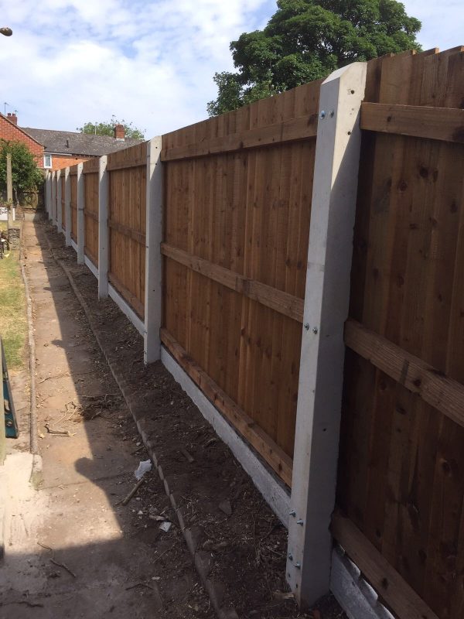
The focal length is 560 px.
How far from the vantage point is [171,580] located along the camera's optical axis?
322cm

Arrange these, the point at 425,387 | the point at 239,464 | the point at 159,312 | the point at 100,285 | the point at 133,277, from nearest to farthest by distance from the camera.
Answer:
the point at 425,387 → the point at 239,464 → the point at 159,312 → the point at 133,277 → the point at 100,285

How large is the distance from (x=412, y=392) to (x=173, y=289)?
392cm

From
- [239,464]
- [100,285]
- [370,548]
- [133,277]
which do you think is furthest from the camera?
[100,285]

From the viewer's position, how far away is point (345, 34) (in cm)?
3241

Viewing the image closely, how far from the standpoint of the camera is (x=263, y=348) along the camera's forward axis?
11.7 feet

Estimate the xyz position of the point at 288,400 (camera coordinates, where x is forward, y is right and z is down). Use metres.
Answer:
(3.22, 0.33, 0.53)

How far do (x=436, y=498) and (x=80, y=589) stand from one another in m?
2.19

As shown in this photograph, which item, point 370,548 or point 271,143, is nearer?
point 370,548

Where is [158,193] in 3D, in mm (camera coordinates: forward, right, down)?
(6035, -801, -1254)

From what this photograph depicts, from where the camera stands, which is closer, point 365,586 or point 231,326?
point 365,586

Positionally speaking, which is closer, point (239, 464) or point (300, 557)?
point (300, 557)

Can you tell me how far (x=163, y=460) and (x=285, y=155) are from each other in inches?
99.7

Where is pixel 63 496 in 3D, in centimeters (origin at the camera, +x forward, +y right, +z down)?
(413, -126, 139)

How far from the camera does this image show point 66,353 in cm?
757

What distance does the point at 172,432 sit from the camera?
190 inches

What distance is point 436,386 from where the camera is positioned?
193cm

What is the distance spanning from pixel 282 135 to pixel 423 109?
125 cm

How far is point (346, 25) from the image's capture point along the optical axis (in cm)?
3225

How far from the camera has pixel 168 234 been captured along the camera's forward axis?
19.4ft

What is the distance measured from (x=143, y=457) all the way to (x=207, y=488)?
0.96 meters

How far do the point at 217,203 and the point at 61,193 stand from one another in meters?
19.1

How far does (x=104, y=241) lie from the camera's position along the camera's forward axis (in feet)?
33.0
